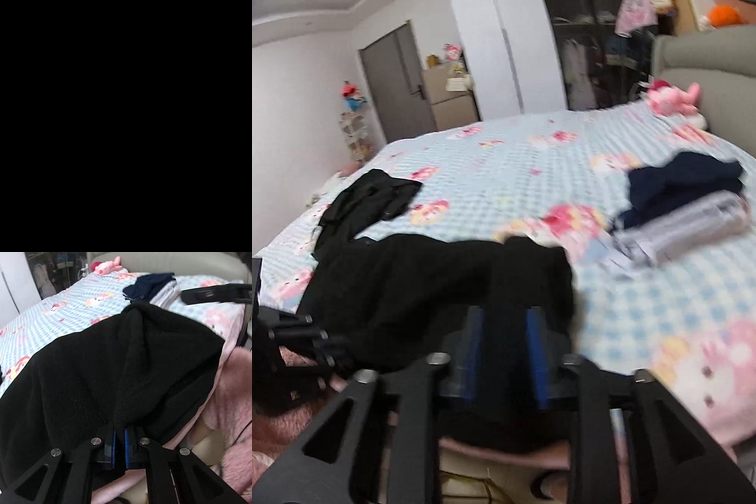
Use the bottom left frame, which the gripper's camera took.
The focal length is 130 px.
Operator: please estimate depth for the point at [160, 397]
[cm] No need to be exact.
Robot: 11 centimetres
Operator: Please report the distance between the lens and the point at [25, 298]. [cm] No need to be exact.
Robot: 117 centimetres
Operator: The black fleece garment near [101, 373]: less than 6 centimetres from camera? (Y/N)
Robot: N
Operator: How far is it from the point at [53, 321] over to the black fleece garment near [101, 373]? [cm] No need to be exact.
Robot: 59 centimetres
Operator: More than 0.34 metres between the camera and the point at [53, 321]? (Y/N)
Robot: Y
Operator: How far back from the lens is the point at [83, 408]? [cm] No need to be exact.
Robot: 12 centimetres
